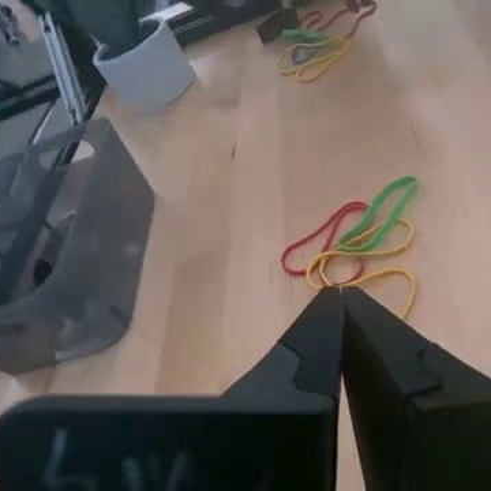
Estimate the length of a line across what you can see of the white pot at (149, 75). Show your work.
True size ≈ 9.2 cm
Opposite edges: (113, 89), (178, 46)
Apparent size = √((178 - 113)² + (89 - 46)²) = 78 px
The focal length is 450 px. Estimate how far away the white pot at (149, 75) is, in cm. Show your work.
Depth = focal length · true size / apparent size = 450 · 9.2 / 78 = 53.1 cm
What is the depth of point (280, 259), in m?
0.32
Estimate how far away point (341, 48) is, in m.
0.47
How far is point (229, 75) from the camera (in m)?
0.53
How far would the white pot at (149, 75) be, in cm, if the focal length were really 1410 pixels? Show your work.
Depth = focal length · true size / apparent size = 1410 · 9.2 / 78 = 166.3 cm
